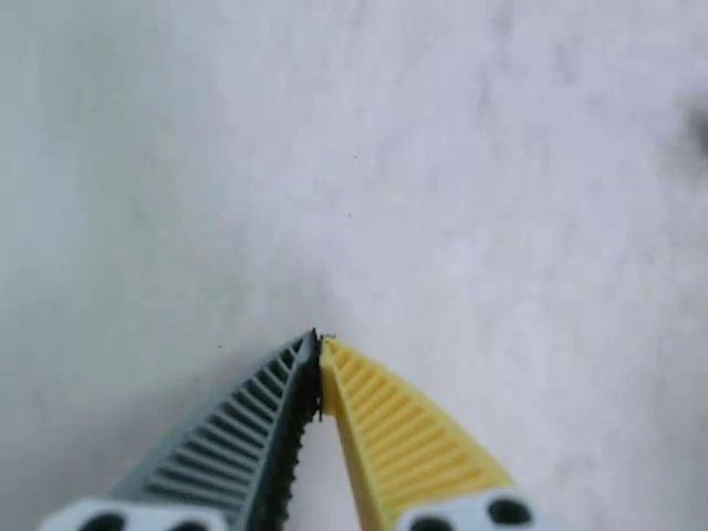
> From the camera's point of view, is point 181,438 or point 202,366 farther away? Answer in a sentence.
The more distant is point 202,366.
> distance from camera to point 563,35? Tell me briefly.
Estimated at 15.0cm.
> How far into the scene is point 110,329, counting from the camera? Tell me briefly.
Estimated at 14.8cm.
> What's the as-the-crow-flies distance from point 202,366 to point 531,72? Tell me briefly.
Roughly 12.9cm in a straight line.
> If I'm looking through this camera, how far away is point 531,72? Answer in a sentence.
It's roughly 14.9cm from the lens.
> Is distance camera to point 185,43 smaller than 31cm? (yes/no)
Yes
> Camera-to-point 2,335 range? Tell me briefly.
15.0cm, roughly.
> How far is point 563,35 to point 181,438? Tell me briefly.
Around 14.9cm, point to point.
